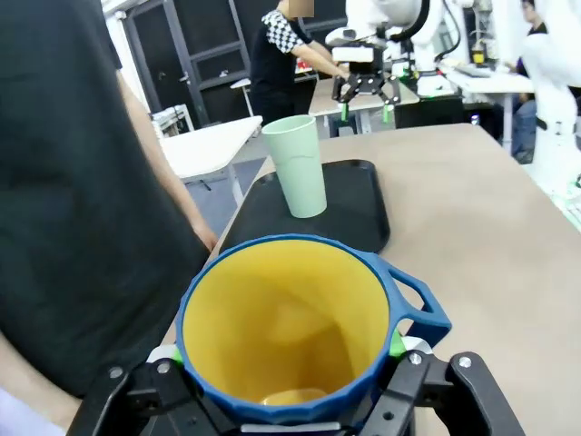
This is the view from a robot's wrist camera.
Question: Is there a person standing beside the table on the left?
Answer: Yes, there is.

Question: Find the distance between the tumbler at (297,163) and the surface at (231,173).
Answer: approx. 80.7 cm

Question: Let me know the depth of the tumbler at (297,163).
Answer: approx. 50.9 cm

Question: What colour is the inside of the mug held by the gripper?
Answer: The inside of the mug is yellow.

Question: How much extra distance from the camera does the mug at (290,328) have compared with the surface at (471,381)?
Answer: approx. 7.8 cm

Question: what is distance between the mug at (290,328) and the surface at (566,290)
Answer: approx. 35.4 cm

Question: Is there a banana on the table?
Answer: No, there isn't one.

